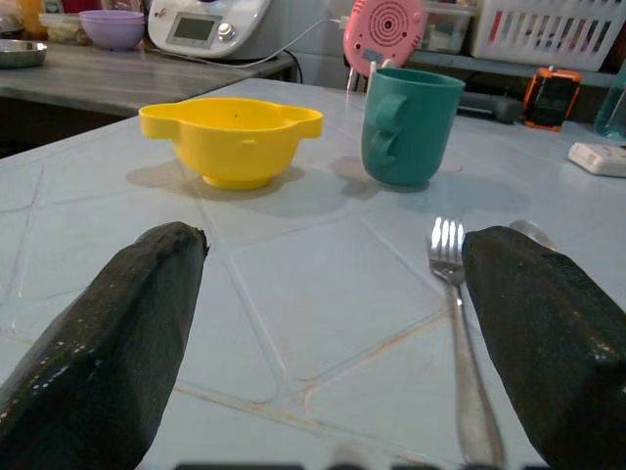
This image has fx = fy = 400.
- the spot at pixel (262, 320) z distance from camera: 191 mm.
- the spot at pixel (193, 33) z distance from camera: 879 mm.
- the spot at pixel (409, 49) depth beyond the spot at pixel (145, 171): 355 mm.
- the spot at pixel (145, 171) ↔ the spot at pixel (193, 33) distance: 674 mm.
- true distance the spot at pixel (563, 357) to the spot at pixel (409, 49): 726 mm.
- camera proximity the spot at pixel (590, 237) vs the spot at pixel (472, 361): The spot at pixel (472, 361).
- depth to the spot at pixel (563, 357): 63 mm.
